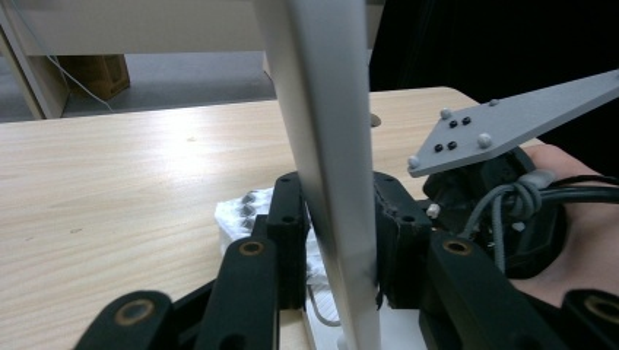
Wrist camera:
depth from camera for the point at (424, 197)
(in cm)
approx. 35.4 cm
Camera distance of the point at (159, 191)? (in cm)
approx. 31.8 cm
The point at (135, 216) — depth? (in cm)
approx. 29.0 cm
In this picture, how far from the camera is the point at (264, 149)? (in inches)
approx. 15.5 in
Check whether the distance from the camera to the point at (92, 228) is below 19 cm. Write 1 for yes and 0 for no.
0
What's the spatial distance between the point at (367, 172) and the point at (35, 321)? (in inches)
approx. 10.4 in
